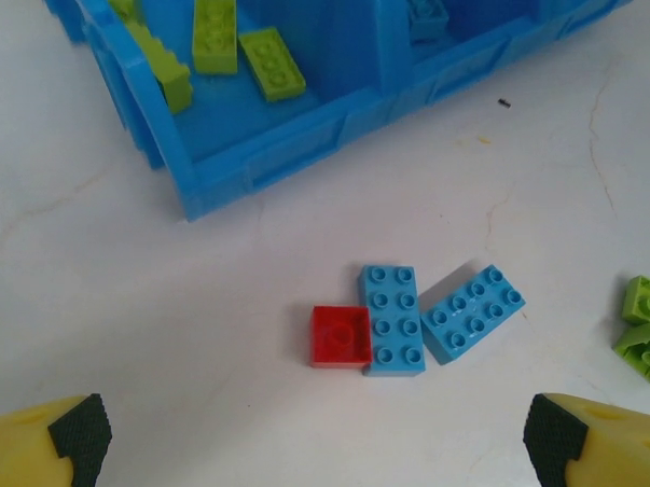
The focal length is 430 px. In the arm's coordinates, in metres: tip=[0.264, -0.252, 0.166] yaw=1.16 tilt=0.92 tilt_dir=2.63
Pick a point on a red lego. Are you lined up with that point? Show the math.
Red lego: at (340, 337)
Spot straight below the gripper: (278, 446)
Gap right in the image ~ 0.031 m
Gap up in the image ~ 0.054 m
Image right, in the arm's axes = (cos(yaw), sin(yaw)) = (cos(1.16), sin(1.16)) = (0.399, 0.917)
Image up, in the arm's axes = (-sin(yaw), cos(yaw)) = (-0.917, 0.399)
Move = gap right * image right + gap up * image up = 0.031 * (0.399, 0.917) + 0.054 * (-0.917, 0.399) = (-0.037, 0.050) m
Target = tip + move = (0.264, -0.252) + (-0.037, 0.050) = (0.227, -0.202) m
Distance to move = sqrt((-0.037)**2 + 0.050**2) = 0.062 m
Lined up (within 0.02 m)? 0.062 >= 0.02, so no
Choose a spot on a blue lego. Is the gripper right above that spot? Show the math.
Blue lego: at (392, 319)
Spot straight below the gripper: (278, 446)
Gap right in the image ~ 0.063 m
Gap up in the image ~ 0.067 m
Image right, in the arm's axes = (cos(yaw), sin(yaw)) = (cos(1.16), sin(1.16)) = (0.399, 0.917)
Image up, in the arm's axes = (-sin(yaw), cos(yaw)) = (-0.917, 0.399)
Move = gap right * image right + gap up * image up = 0.063 * (0.399, 0.917) + 0.067 * (-0.917, 0.399) = (-0.036, 0.085) m
Target = tip + move = (0.264, -0.252) + (-0.036, 0.085) = (0.228, -0.167) m
Distance to move = sqrt((-0.036)**2 + 0.085**2) = 0.092 m
Lined up (within 0.02 m)? 0.092 >= 0.02, so no
